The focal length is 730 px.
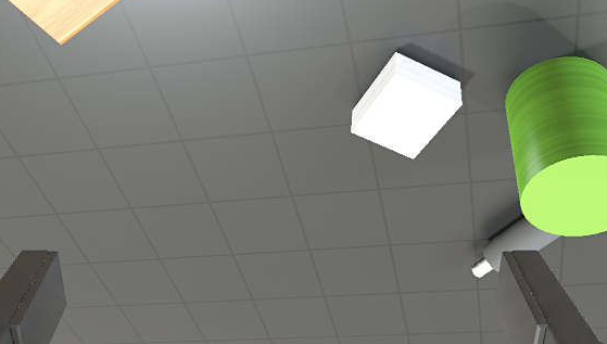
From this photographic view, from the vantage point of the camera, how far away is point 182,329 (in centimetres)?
34.1

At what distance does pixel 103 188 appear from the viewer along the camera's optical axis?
27.3cm

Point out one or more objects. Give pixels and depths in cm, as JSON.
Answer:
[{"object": "cylinder", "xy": [572, 149], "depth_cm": 18.7}, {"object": "block", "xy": [405, 105], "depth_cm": 21.4}, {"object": "plug", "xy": [511, 241], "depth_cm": 26.0}]

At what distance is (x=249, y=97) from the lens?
23.5cm

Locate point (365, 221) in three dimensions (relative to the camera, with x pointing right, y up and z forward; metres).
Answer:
(0.023, -0.019, 0.274)

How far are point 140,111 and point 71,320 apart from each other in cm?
14.7

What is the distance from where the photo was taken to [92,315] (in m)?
0.339

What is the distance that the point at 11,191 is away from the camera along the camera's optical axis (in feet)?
0.917

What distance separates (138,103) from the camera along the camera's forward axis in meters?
0.241

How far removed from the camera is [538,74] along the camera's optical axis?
0.697 ft

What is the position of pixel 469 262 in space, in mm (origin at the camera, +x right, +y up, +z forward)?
(65, -35, 285)

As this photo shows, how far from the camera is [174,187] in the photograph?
26.9 cm
